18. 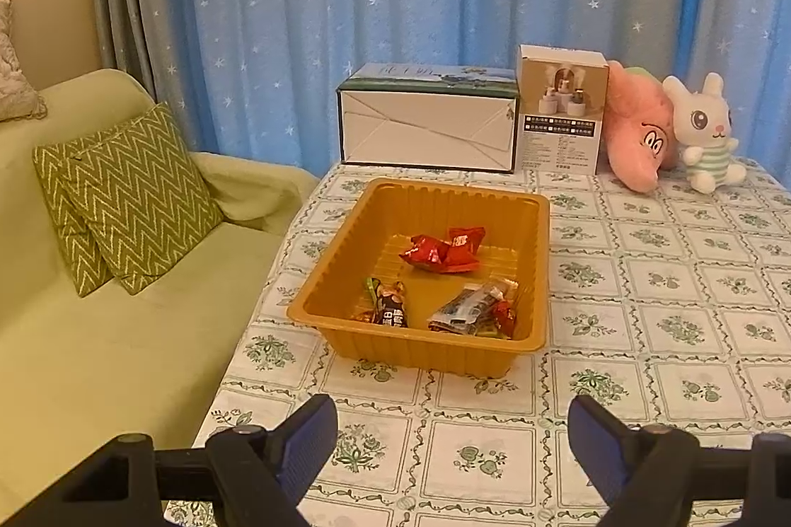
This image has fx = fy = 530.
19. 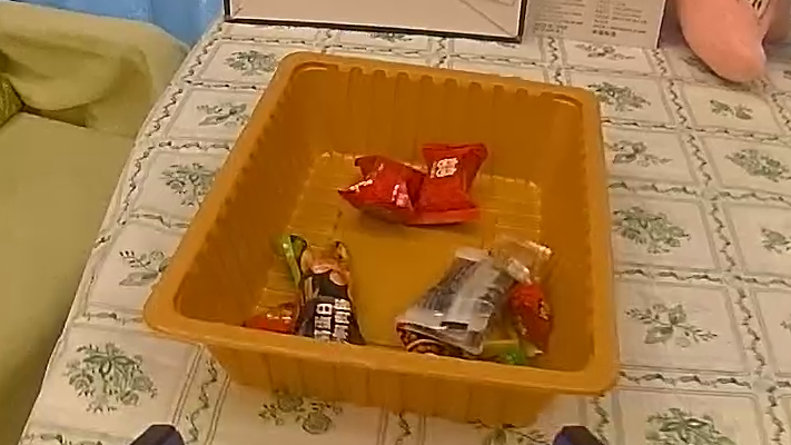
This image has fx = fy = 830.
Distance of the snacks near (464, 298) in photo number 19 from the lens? 16.6 in
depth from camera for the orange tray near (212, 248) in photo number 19 16.4 in
